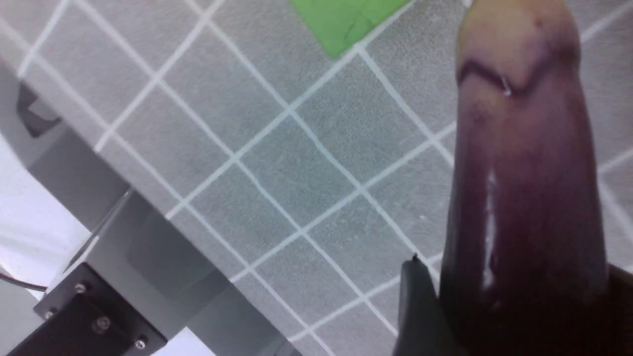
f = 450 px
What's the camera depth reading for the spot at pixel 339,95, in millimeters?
Depth: 202 mm.
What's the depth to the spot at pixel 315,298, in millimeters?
About 245 mm from the camera.
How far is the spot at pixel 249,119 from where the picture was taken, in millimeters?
Depth: 217 mm.
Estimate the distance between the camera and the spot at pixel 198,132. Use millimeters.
Its depth is about 226 mm.
